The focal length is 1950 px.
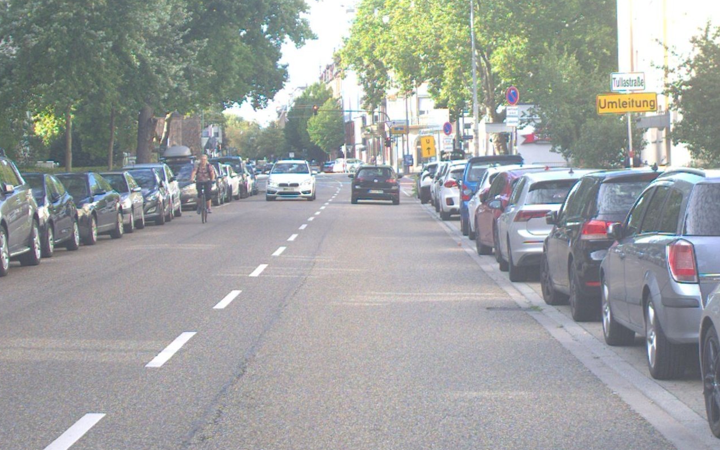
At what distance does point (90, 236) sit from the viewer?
116ft

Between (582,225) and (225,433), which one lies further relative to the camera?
(582,225)

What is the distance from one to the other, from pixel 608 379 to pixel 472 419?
2.60 metres

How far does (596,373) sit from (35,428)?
5.05 metres

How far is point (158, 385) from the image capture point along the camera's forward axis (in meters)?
13.5

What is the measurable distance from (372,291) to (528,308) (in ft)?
10.7

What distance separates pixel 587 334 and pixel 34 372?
5.77 m

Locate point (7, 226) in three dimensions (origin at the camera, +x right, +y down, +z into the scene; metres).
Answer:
(-4.90, 0.03, 27.12)

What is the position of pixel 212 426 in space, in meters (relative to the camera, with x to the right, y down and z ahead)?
(-0.85, 1.16, 11.31)

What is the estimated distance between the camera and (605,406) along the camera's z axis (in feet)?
41.3

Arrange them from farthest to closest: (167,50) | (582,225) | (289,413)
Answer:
1. (167,50)
2. (582,225)
3. (289,413)

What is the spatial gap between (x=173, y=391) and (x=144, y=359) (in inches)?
86.6

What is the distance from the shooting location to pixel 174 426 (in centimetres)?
1136

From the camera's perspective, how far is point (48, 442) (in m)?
10.7

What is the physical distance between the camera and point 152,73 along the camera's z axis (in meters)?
65.4

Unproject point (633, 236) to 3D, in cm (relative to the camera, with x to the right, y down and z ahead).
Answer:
(221, 9, 1576)

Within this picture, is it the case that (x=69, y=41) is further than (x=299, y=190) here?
No

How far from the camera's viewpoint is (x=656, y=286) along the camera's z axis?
43.0ft

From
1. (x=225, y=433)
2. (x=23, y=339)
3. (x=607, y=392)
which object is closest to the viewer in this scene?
(x=225, y=433)

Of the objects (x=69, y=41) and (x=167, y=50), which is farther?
(x=167, y=50)

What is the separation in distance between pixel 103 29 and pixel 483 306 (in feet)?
142

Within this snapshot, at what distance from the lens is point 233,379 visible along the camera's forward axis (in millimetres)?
13953

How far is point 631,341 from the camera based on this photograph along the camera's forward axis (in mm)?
16293
